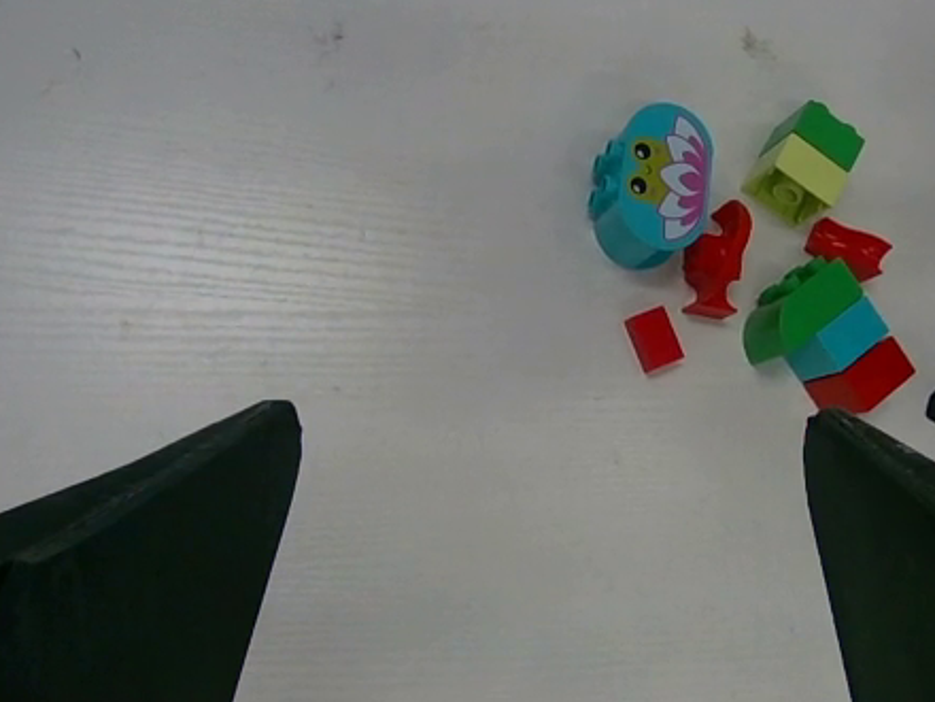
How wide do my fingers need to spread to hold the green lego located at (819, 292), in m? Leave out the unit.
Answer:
0.025
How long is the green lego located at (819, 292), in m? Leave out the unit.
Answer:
0.054
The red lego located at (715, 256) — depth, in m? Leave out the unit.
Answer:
0.344
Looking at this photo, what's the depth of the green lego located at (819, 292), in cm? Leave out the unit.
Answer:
34.0
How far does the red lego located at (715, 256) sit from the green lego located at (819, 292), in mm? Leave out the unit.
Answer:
45
